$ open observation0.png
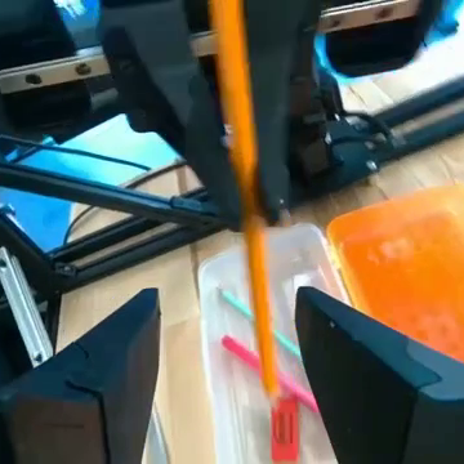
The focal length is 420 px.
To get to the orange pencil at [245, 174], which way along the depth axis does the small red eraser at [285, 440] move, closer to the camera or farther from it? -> closer
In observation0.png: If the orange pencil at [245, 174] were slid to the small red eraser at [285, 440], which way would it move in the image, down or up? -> down
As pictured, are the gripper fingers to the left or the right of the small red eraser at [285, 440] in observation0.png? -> left
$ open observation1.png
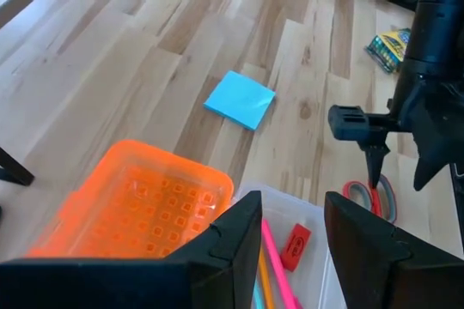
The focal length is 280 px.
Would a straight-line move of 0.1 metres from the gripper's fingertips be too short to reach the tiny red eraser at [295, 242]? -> yes
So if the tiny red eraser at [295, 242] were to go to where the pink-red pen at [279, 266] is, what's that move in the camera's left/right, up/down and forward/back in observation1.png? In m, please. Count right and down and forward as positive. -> [-0.018, 0.021, -0.016]
